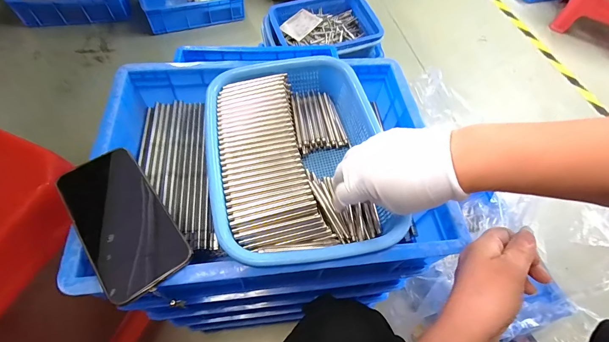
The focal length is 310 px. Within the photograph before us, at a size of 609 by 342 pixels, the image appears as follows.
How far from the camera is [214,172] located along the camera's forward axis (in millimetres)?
345

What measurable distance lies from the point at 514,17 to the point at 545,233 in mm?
1258

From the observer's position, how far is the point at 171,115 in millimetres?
463

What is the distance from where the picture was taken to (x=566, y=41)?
134.7 centimetres

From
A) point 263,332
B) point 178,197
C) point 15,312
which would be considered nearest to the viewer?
point 178,197

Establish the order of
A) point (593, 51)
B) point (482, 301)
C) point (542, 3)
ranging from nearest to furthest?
1. point (482, 301)
2. point (593, 51)
3. point (542, 3)

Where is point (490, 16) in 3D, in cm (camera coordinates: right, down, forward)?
(84.3, -70.3, 138.5)

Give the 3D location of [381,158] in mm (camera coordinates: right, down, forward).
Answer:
(74, -12, 292)

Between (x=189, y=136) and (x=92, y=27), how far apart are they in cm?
118.1

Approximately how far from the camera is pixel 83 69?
3.719 ft

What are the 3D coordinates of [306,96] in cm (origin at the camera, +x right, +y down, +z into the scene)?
(0.4, -11.5, 47.0)

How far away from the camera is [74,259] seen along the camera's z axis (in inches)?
11.28

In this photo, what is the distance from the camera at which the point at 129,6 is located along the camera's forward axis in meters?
1.26

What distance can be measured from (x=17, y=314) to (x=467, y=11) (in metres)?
1.82

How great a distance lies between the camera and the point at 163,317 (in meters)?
0.45

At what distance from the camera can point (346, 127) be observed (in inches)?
17.89

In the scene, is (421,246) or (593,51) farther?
(593,51)

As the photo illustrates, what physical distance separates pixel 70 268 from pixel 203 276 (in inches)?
4.75

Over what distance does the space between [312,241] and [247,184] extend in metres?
0.10

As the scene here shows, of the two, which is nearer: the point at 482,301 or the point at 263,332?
the point at 482,301

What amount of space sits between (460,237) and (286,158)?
0.21 metres

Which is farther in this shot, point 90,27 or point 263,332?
point 90,27

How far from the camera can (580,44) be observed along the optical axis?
4.451 ft
